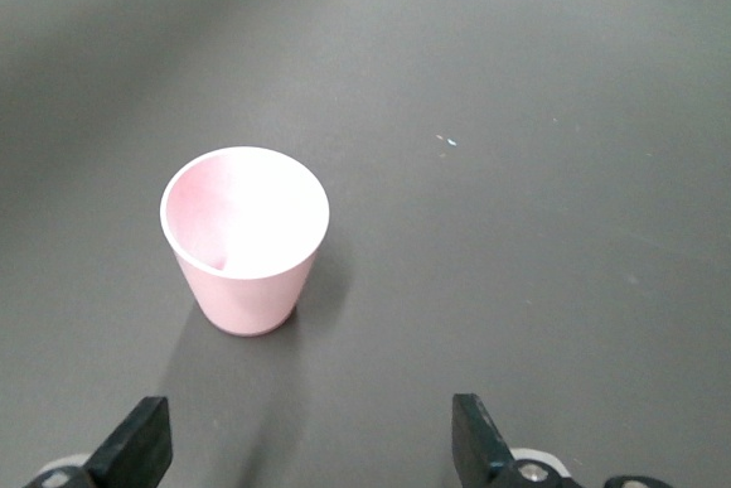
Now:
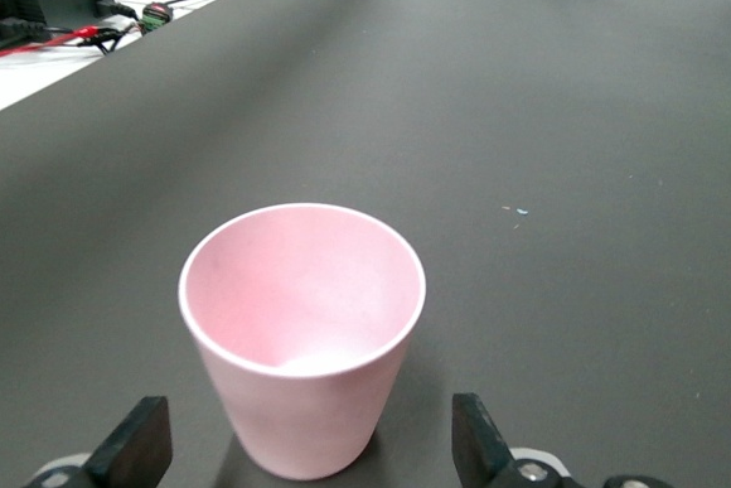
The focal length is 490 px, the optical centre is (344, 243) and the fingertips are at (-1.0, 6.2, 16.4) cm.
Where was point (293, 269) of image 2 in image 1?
[245, 191]
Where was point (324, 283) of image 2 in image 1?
[267, 202]
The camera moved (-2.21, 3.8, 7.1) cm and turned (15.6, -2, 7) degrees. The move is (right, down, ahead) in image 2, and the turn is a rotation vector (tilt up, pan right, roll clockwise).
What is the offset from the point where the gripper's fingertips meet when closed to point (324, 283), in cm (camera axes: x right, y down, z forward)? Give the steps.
Match in image 1: (267, 202)
Lens distortion: small
With the camera's turn undone = (267, 202) rotated by (-15.6, 2, -7) degrees = (287, 345)
Disparity in y = 345 - 283 = 62 px
Pixels from centre = 345 - 243 = 102 px
Depth = (focal length × move down - pixels from centre × move ahead) / disparity = (490 × 3.8 - 102 × 7.1) / 62 = (1862 - 724.2) / 62 = 1137.8 / 62 = 18.4 cm
Right of the camera = (x - centre x) × depth / focal length = (324 - 344) × 18.4 / 490 = -0.8 cm
Down from the camera = (y - centre y) × depth / focal length = (283 - 243) × 18.4 / 490 = 1.5 cm
From the fingertips = (right, down, depth) - fingertips = (-0.8, 1.5, 18.4) - (-1.0, 6.2, 16.4) = (0.2, -4.7, 2.0) cm
Would closing now pinch that exact spot? no
